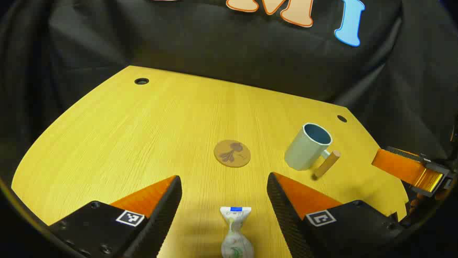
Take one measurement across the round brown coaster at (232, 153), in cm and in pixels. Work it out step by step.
Real size ≈ 8.0 cm
Edges: (214, 153), (251, 153)
Size in the image = 251 - 214 = 37 px
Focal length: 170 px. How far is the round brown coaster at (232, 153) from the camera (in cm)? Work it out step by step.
Distance from the camera = focal length × real size / size in the image = 170 × 8.0 / 37 = 36.8 cm
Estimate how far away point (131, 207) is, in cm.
7.6
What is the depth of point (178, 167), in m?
0.28
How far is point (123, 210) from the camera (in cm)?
6.5
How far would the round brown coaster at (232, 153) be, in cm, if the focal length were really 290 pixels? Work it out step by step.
Distance from the camera = focal length × real size / size in the image = 290 × 8.0 / 37 = 62.7 cm
